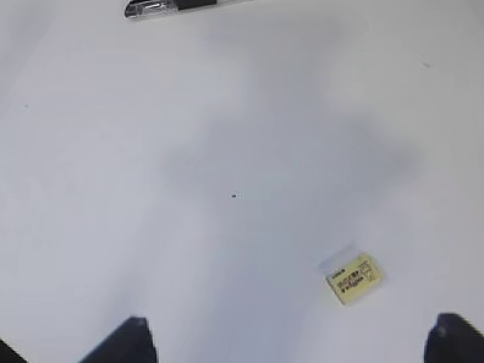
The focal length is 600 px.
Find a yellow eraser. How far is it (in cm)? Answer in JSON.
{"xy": [358, 278], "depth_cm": 41.0}
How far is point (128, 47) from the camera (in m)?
0.45
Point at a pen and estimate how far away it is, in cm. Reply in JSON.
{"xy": [171, 3], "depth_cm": 45.0}
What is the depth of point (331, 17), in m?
0.46
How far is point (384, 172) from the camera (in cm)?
43.8
